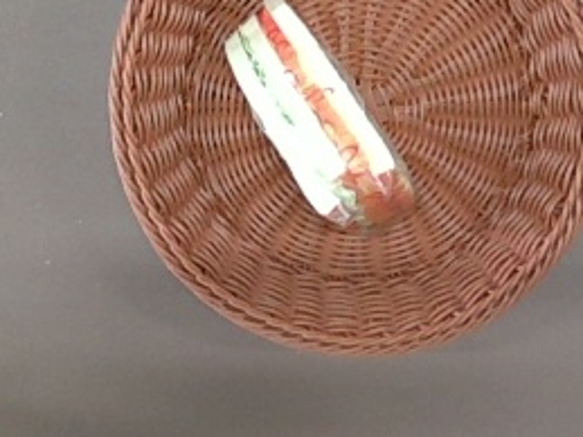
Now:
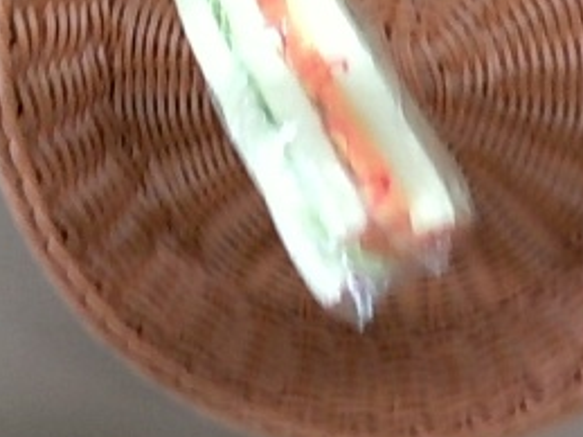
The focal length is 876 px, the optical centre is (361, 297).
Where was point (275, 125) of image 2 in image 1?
[292, 124]
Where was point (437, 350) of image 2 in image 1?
[396, 288]
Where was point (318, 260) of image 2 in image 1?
[320, 195]
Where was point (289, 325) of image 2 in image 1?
[297, 275]
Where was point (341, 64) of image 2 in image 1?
[329, 90]
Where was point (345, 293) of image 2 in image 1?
[334, 211]
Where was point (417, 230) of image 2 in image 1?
[373, 174]
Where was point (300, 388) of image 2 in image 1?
[306, 312]
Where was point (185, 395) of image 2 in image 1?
[232, 312]
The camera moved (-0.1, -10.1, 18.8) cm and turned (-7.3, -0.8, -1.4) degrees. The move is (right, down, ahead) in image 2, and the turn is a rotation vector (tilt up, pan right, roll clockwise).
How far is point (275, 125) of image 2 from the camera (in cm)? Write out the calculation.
Same point in image 1: (292, 124)
Lens distortion: small
With the camera's turn undone = (292, 124) rotated by (7.3, 0.8, 1.4) degrees = (308, 3)
Shift in y = 3 - 125 = -122 px
Pixels from centre = 3 - 297 = -294 px
Depth = (focal length * move down - pixels from centre * move ahead) / shift = (876 * (-10.1) - (-294) * 18.8) / (-122) = (-8847.6 - (-5527.2)) / (-122) = -3320.4 / (-122) = 27.2 cm
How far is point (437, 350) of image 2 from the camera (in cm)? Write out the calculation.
Same point in image 1: (396, 288)
Lens distortion: small
With the camera's turn undone = (396, 288) rotated by (7.3, 0.8, 1.4) degrees = (410, 177)
Shift in y = 177 - 350 = -173 px
Pixels from centre = 177 - 297 = -120 px
Depth = (focal length * move down - pixels from centre * move ahead) / shift = (876 * (-10.1) - (-120) * 18.8) / (-173) = (-8847.6 - (-2256)) / (-173) = -6591.6 / (-173) = 38.1 cm
